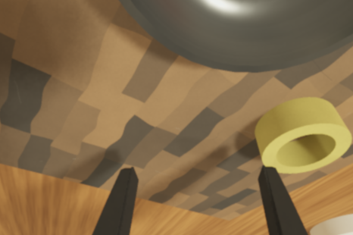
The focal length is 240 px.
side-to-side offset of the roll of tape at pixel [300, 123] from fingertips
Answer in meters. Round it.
Right: 0.05 m.
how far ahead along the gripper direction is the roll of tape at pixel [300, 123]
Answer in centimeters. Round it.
1 cm.
